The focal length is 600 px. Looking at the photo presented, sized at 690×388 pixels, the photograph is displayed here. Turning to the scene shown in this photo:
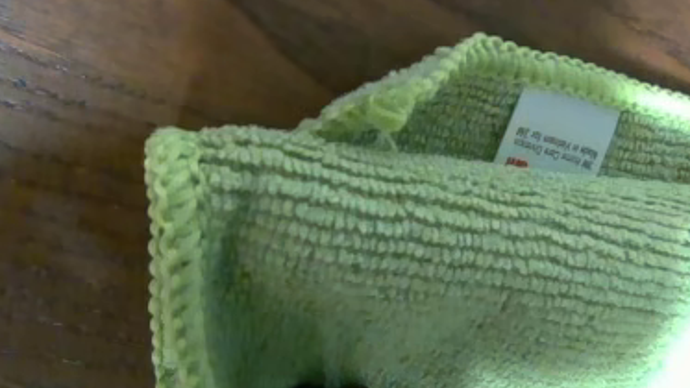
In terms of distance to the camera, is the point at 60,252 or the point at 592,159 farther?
the point at 592,159

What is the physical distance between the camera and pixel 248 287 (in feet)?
0.265

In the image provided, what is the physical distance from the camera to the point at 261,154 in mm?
76

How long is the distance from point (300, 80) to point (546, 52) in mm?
42

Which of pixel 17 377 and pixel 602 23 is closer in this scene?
pixel 17 377

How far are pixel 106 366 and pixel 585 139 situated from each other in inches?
3.26

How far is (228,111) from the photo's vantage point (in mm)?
82

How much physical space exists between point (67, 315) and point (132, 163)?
2.3cm

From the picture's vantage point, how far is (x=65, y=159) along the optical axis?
7.6cm

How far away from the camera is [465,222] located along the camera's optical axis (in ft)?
0.281

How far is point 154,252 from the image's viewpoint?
7.5 centimetres

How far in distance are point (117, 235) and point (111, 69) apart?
2.2 cm

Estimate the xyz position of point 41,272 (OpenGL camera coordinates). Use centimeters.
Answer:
(-4.0, -1.0, -7.8)

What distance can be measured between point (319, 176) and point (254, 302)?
0.020 metres

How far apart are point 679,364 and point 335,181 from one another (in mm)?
73

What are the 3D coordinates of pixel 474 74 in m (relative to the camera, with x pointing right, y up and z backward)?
(0.019, 0.018, -0.091)

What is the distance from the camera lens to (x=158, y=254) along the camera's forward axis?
2.95 inches

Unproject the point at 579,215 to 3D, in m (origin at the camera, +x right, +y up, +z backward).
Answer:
(0.036, -0.003, -0.094)

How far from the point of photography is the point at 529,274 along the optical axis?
89 millimetres

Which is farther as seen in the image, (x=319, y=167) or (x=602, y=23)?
(x=602, y=23)

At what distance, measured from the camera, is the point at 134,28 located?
0.246 feet
